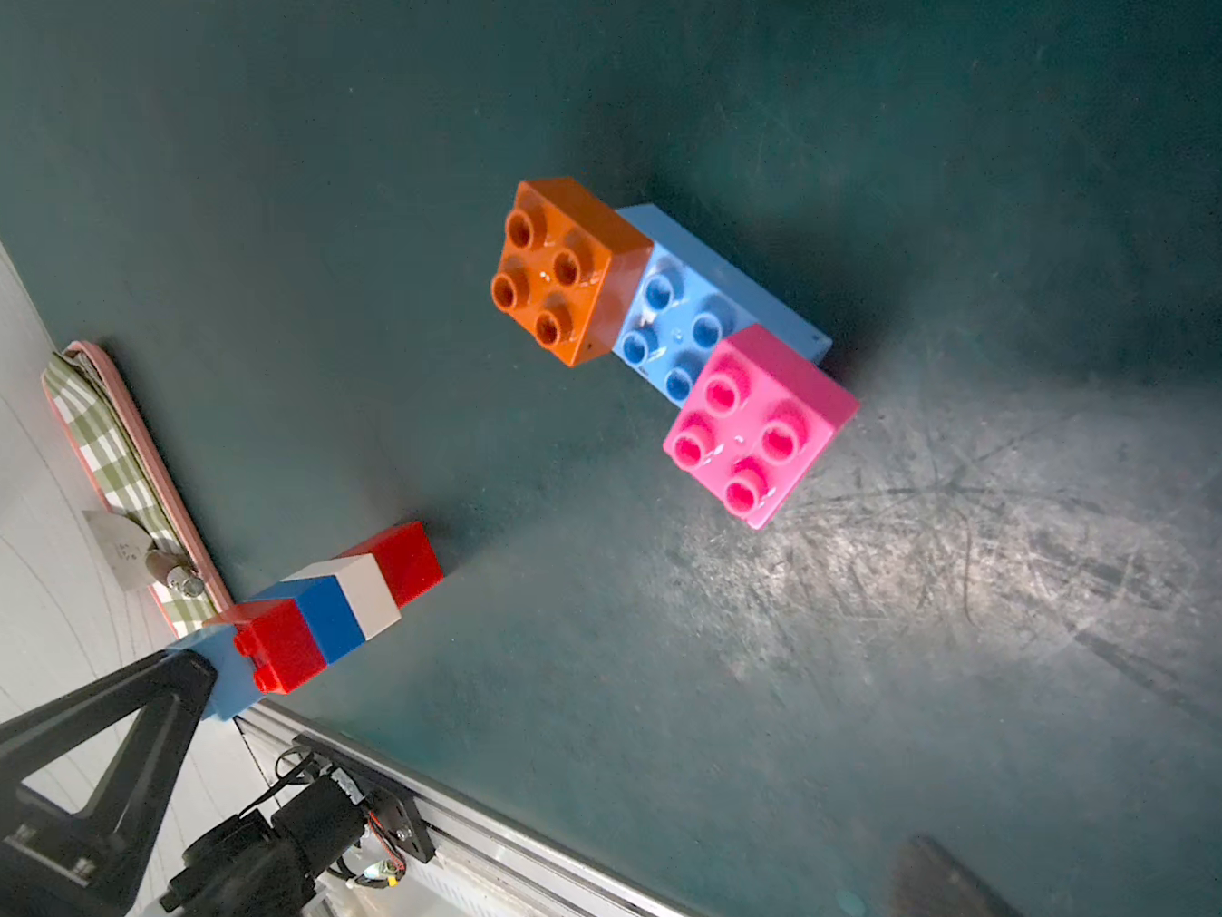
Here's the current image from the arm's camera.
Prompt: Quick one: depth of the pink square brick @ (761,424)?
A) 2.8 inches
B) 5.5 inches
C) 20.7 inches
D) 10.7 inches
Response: B

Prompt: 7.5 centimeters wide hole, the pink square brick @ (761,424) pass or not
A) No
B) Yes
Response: B

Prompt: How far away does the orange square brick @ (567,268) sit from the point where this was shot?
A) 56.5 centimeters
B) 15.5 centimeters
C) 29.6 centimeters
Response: B

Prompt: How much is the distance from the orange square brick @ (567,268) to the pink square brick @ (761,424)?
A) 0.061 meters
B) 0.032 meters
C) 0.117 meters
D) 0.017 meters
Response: A

